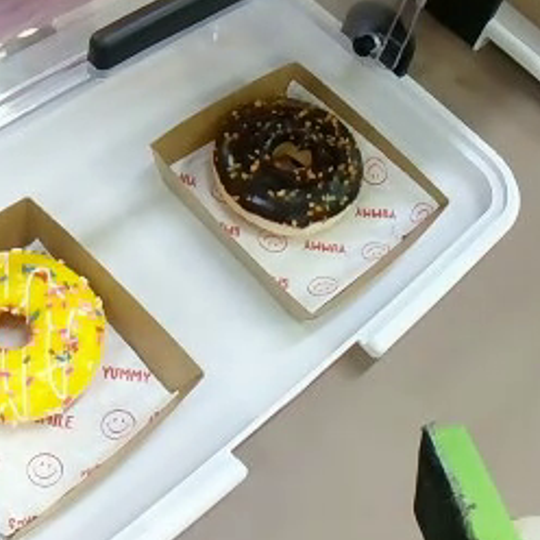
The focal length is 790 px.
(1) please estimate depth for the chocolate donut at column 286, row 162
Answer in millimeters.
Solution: around 477 millimeters
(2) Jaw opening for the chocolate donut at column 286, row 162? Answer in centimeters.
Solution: around 9.0 centimeters
